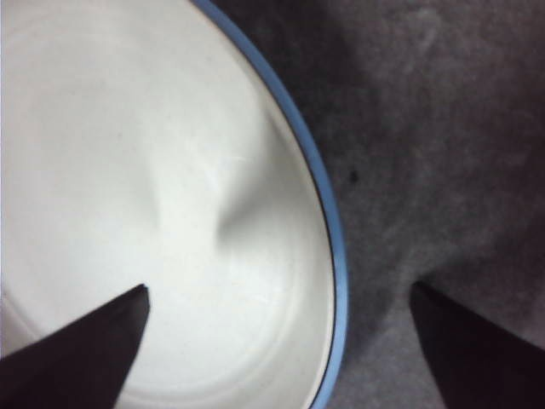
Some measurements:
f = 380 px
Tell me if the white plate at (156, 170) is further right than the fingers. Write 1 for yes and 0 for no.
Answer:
0
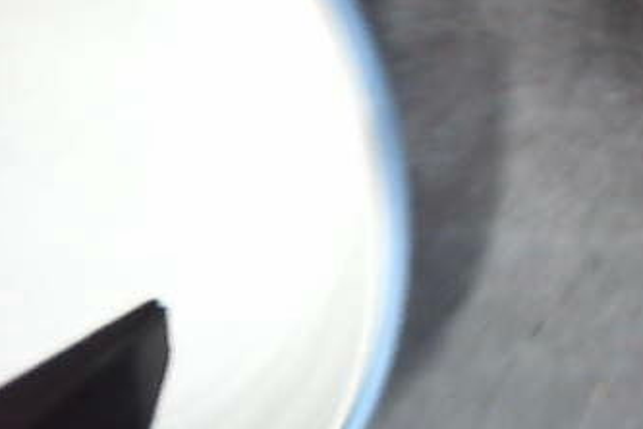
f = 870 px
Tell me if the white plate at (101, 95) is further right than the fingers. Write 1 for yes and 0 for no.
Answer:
0
